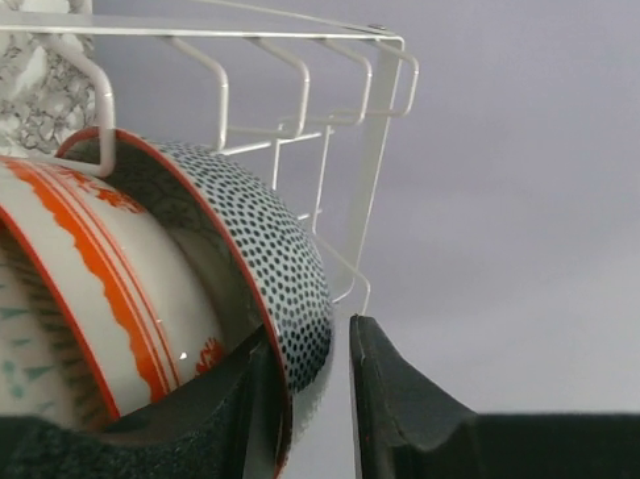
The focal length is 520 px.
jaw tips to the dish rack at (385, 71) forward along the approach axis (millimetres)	159
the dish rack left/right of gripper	right
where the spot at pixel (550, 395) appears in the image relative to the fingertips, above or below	below
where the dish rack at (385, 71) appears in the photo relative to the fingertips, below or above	above
